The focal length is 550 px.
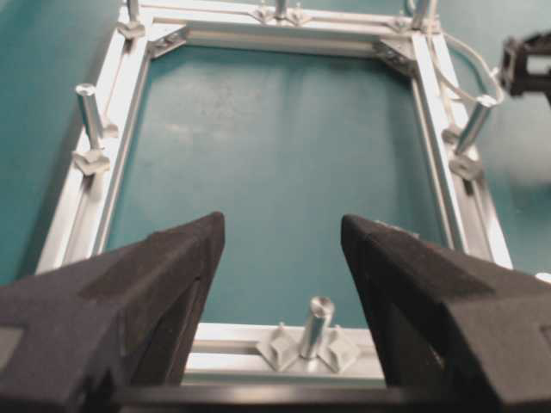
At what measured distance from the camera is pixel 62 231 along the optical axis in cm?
35.5

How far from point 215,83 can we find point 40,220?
203 mm

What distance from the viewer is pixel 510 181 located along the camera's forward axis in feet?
1.499

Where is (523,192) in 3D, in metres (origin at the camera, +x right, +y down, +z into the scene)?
(0.213, -0.009, 0.450)

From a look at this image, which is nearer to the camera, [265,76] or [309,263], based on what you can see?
[309,263]

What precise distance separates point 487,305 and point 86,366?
0.054m

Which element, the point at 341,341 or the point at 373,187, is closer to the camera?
the point at 341,341

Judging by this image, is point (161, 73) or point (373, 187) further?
point (161, 73)

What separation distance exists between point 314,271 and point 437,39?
0.959ft

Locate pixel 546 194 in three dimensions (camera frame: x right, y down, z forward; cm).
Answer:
(23.2, -0.7, 45.0)

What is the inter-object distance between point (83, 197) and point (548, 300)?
34.7 centimetres

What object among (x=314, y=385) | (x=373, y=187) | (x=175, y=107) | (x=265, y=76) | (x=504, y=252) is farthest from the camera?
(x=265, y=76)

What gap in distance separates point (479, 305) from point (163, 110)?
42.8 centimetres

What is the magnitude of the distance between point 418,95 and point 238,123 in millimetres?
169

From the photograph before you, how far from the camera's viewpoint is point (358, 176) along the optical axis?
446 mm

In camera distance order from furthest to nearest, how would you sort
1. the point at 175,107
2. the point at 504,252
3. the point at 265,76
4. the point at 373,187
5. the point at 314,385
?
the point at 265,76 → the point at 175,107 → the point at 373,187 → the point at 504,252 → the point at 314,385

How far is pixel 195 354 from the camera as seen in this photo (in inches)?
12.41

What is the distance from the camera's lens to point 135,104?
1.511 ft

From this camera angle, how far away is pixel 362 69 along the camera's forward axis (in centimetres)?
53.6

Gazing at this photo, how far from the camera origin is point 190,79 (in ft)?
1.660

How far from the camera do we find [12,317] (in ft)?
0.243

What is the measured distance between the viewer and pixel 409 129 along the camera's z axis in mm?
487

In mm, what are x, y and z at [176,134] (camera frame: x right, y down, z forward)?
(-74, -58, 460)
